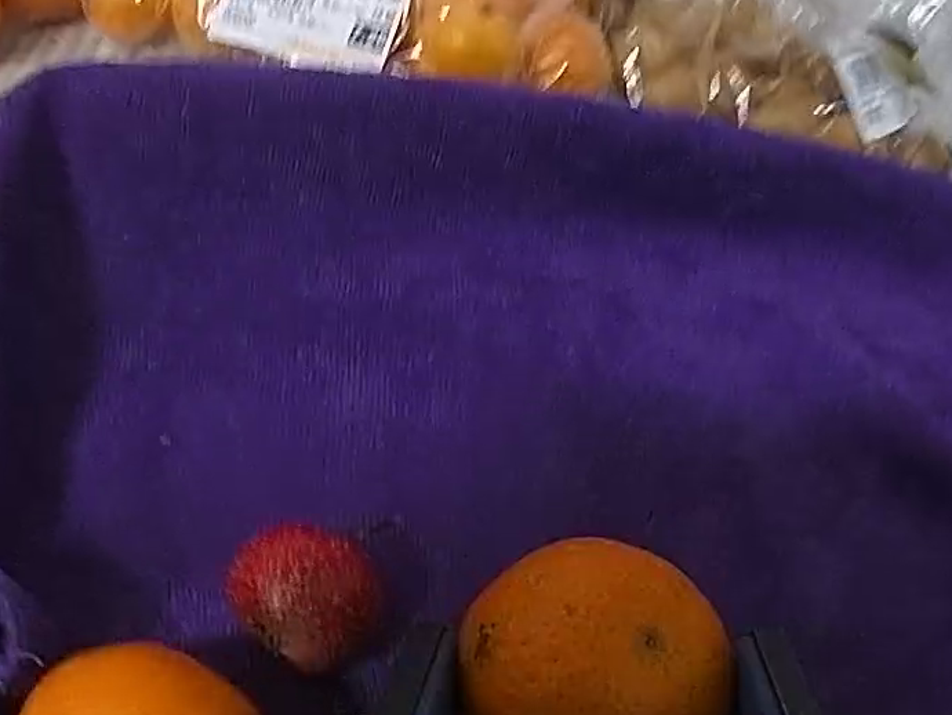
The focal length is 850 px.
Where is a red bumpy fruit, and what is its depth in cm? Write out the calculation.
Location: (304, 598)
Edges: (261, 531), (354, 655)
Span in the image = sqrt((354 - 261)^2 + (655 - 531)^2) = 155 px
Real span ≈ 2.4 cm
Distance = focal length * real span / span in the image = 850 * 2.4 / 155 = 13.2 cm
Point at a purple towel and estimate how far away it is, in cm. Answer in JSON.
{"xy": [473, 333], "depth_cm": 18.3}
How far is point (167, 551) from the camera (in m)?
0.134
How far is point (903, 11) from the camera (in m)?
0.231
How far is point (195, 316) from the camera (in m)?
0.162
